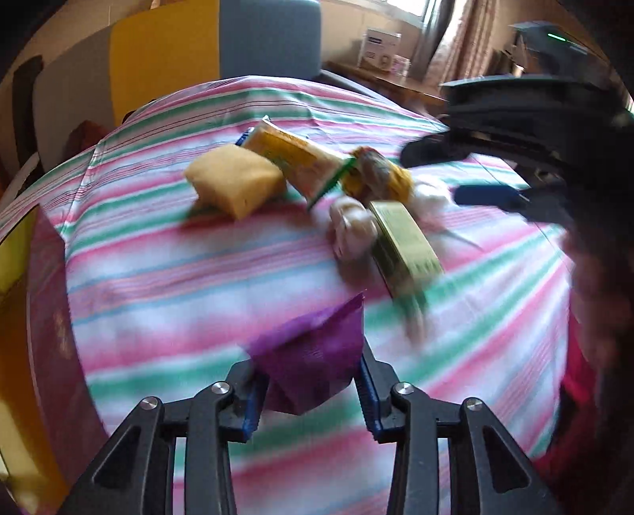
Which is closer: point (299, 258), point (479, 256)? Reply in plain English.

The closer one is point (299, 258).

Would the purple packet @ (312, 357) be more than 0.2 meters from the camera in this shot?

no

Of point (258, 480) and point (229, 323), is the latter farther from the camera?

yes

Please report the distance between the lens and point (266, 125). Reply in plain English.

Depth: 0.208 meters.

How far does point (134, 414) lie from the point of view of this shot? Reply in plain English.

I'd estimate 0.050 meters.

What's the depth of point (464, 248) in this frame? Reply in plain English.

I'd estimate 0.217 meters.

